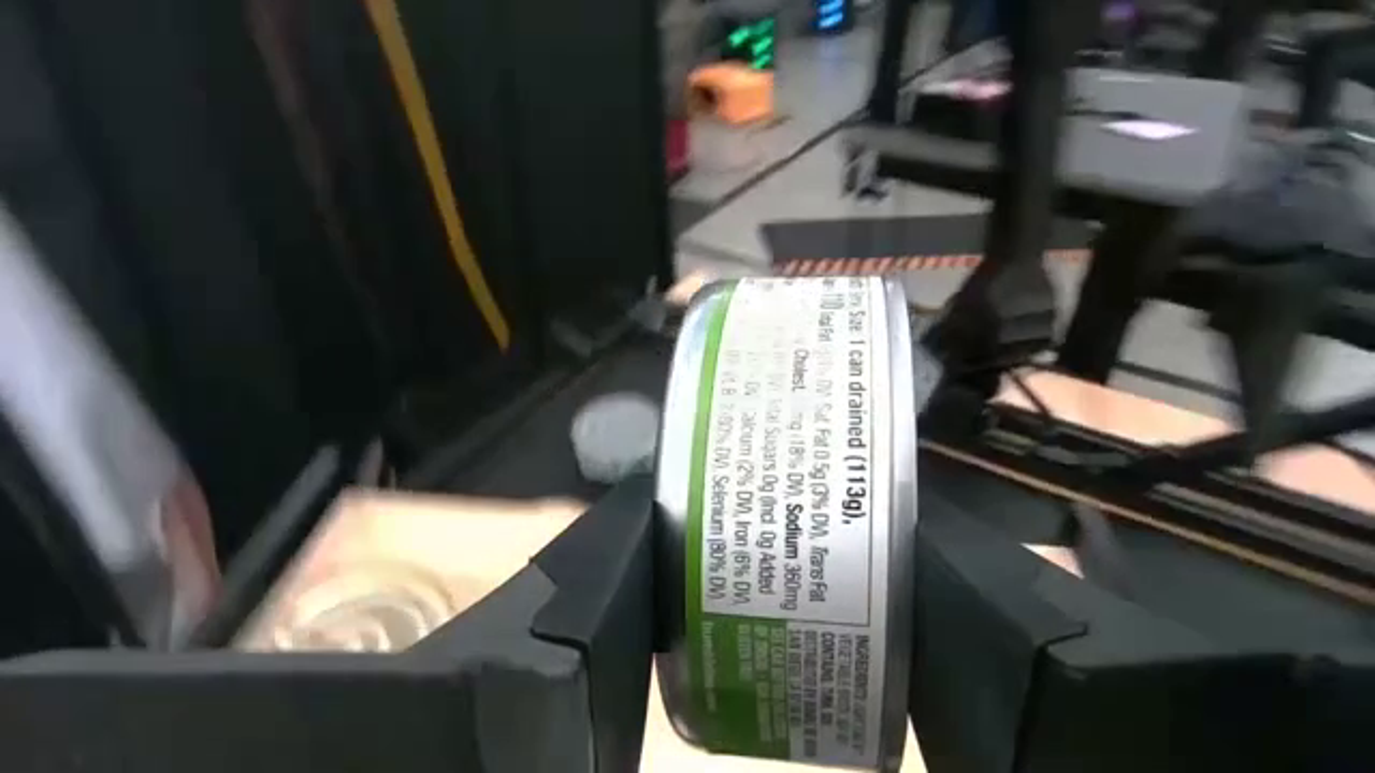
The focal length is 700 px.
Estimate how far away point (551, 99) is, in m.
1.730
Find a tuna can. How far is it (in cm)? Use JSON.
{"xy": [785, 494], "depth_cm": 8.7}
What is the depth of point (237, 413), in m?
1.311
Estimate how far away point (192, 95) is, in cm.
120.6
